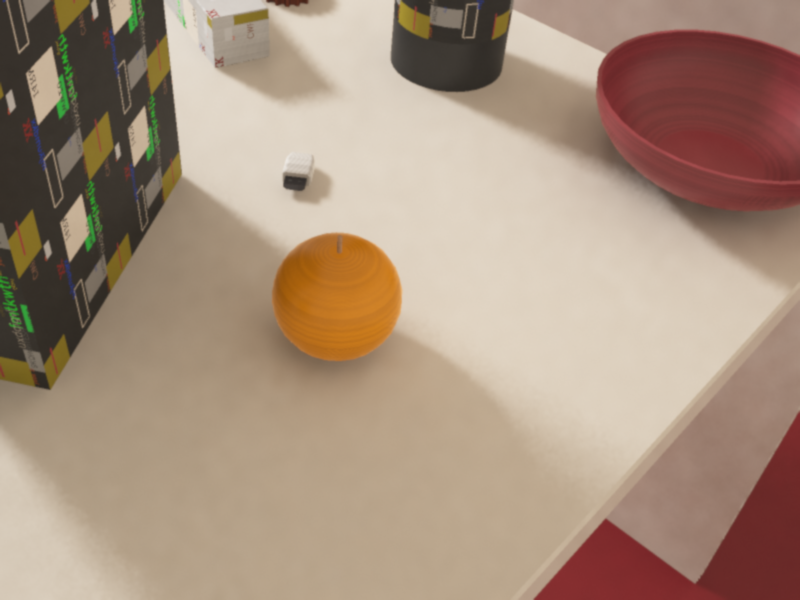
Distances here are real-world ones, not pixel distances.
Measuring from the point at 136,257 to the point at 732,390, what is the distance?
72.5 cm

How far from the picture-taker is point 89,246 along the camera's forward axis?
0.495m

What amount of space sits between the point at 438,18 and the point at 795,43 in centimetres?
33.9

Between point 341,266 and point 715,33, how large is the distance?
0.384 metres

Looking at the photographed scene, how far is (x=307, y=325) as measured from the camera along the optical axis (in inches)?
18.64

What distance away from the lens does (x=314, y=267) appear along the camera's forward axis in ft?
1.553

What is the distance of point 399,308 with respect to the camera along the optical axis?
0.494 meters

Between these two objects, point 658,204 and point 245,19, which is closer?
point 658,204

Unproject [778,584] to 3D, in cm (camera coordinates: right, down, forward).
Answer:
(50.4, 37.9, 126.3)

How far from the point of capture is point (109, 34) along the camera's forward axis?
1.543 ft

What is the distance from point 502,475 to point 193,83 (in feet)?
1.275

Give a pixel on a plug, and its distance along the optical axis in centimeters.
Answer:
(298, 171), 61.0 centimeters

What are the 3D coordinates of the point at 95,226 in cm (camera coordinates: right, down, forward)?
(-16.0, -3.9, 49.8)

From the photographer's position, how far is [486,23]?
67.6 centimetres

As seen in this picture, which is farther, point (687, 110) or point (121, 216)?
point (687, 110)

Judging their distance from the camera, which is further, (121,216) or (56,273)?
(121,216)

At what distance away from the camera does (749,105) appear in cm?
69.7

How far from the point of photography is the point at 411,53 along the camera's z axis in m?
0.700
